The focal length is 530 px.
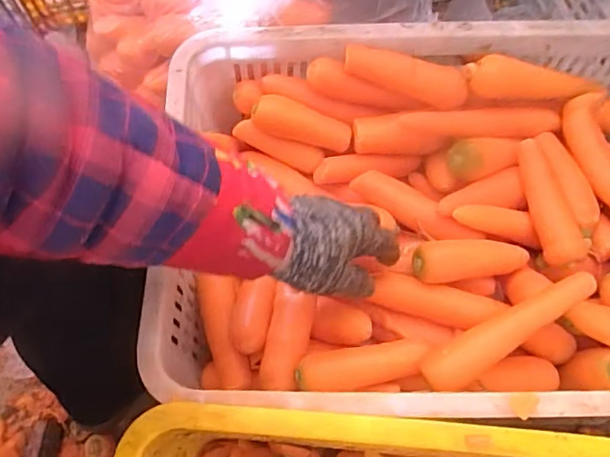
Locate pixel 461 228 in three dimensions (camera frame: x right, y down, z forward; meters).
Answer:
(0.149, 0.000, 0.513)

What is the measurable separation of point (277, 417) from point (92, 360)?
0.249 m

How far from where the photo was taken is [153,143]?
0.936 feet

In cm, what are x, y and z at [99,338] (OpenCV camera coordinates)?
(-20.7, 11.1, 52.8)

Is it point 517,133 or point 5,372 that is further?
point 5,372

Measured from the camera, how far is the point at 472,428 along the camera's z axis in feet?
1.247

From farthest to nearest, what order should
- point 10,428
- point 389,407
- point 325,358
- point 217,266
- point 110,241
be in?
point 10,428, point 325,358, point 389,407, point 217,266, point 110,241

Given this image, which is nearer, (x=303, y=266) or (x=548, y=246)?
(x=303, y=266)

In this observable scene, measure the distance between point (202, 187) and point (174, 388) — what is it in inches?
6.78

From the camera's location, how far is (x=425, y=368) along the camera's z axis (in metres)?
0.449

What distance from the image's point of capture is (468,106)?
0.556 metres

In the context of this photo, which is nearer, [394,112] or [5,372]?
[394,112]

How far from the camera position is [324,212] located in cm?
40.5

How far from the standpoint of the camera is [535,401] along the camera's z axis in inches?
15.41

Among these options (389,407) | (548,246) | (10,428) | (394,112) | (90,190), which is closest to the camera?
(90,190)

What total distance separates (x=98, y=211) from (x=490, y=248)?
1.168ft

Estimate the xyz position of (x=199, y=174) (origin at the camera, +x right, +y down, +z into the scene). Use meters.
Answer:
(-0.062, -0.031, 0.306)

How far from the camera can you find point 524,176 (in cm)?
53.9

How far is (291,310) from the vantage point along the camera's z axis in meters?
0.467

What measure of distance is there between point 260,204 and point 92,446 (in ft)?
1.503

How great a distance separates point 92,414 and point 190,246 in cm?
36.2

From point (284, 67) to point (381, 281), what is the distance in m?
0.249

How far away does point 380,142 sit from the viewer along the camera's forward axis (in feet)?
1.877
